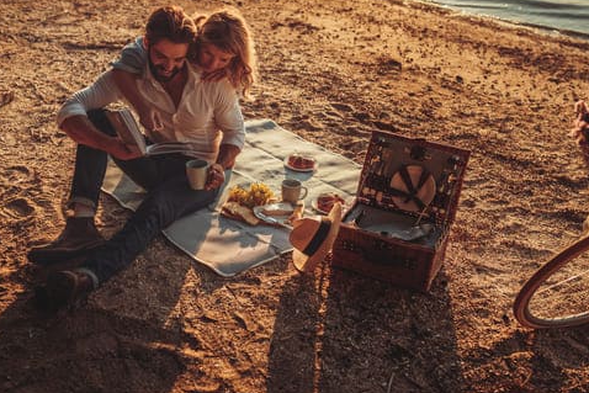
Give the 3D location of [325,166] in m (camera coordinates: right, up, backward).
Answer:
(0.28, 0.26, -5.39)

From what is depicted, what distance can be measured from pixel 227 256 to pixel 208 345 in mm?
823

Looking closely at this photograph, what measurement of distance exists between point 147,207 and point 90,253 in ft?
1.51

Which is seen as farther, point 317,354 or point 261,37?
point 261,37

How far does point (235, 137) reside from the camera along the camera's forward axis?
4495 millimetres

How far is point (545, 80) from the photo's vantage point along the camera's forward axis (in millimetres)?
7897

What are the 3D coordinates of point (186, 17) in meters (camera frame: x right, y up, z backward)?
(-0.68, 1.13, -3.86)

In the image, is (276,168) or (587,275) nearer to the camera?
(587,275)

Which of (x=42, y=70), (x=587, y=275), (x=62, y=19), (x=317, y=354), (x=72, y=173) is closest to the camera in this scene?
(x=317, y=354)

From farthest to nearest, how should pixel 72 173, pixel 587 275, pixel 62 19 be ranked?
pixel 62 19
pixel 72 173
pixel 587 275

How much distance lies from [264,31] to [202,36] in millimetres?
5071

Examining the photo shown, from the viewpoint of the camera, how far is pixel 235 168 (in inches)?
208

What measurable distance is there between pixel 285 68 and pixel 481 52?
318 cm

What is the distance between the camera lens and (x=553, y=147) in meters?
6.09

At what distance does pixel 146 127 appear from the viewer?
14.6ft

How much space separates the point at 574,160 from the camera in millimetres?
5864

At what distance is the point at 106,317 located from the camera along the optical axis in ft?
11.5

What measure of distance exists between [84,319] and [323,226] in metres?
1.47

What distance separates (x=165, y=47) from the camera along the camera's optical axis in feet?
12.4

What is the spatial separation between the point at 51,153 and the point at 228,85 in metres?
1.94

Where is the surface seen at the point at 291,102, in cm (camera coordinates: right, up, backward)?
(-3, 101, -660)

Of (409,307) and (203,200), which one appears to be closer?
(409,307)

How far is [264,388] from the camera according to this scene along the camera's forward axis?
3180mm
